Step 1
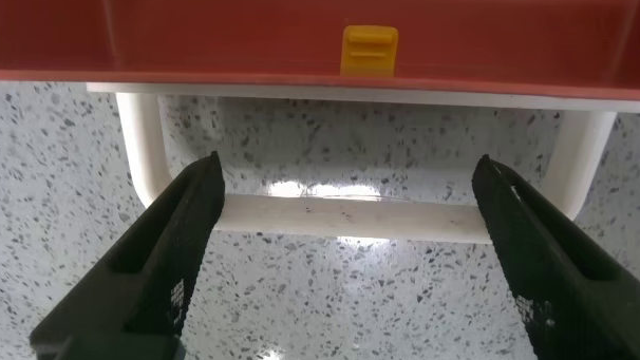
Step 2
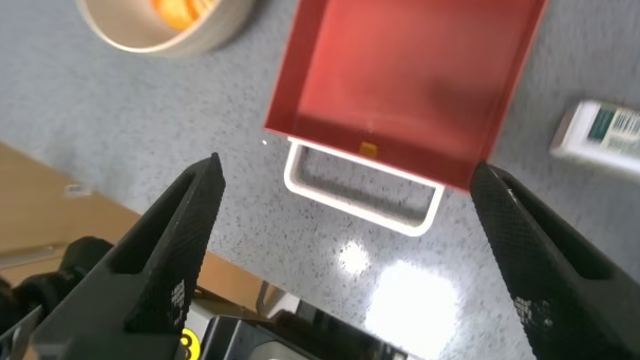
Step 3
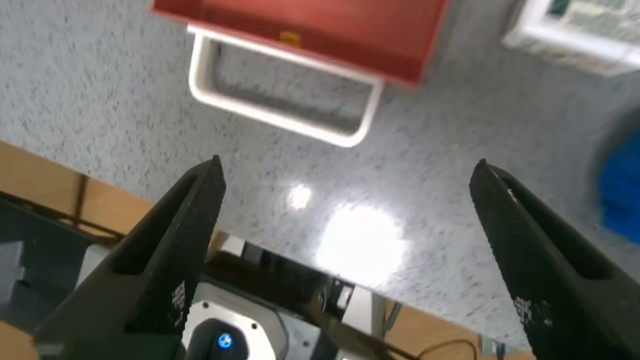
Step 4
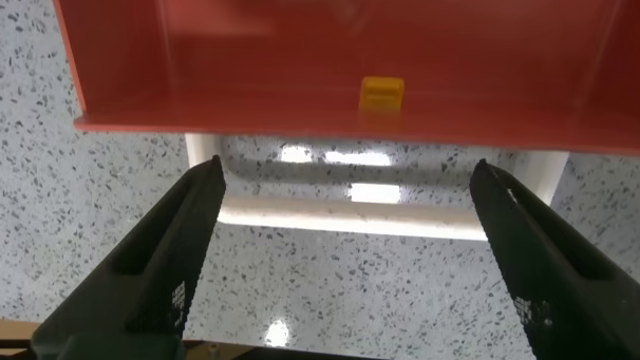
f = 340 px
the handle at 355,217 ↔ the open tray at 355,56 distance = 2.8 inches
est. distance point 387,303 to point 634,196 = 5.5 inches
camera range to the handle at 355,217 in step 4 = 5.8 inches
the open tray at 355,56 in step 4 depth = 6.0 inches
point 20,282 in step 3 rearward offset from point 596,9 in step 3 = 8.2 inches
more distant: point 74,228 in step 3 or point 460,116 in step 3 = point 74,228 in step 3
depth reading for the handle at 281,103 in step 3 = 11.6 inches
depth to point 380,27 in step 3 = 10.6 inches
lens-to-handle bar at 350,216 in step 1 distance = 5.0 inches
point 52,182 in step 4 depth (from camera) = 7.4 inches
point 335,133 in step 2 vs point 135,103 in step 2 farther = point 135,103 in step 2
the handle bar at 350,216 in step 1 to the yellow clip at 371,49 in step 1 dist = 2.3 inches
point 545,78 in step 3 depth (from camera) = 10.0 inches
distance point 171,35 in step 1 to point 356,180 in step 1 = 3.6 inches
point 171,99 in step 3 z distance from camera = 12.4 inches
